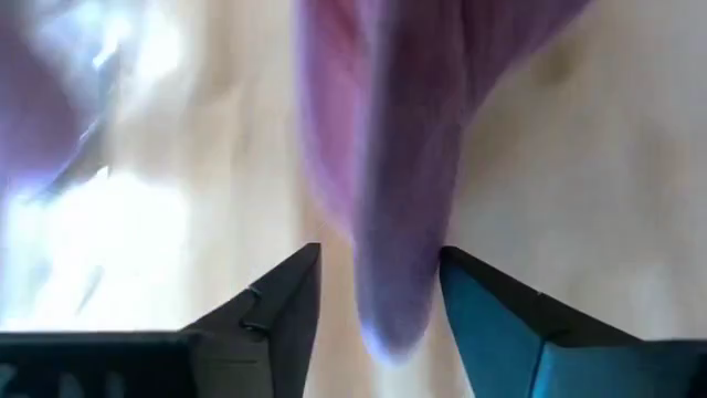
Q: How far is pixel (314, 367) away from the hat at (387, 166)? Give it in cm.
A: 13.8 centimetres
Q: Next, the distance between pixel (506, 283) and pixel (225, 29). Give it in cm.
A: 27.7 centimetres
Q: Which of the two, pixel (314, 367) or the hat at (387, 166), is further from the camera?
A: pixel (314, 367)
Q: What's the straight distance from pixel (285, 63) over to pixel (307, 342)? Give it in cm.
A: 20.8 centimetres
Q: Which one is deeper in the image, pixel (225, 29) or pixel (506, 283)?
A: pixel (225, 29)
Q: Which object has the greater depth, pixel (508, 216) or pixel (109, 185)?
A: pixel (109, 185)
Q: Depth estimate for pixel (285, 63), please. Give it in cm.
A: 24.7 centimetres
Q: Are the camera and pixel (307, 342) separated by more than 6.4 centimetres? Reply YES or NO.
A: YES
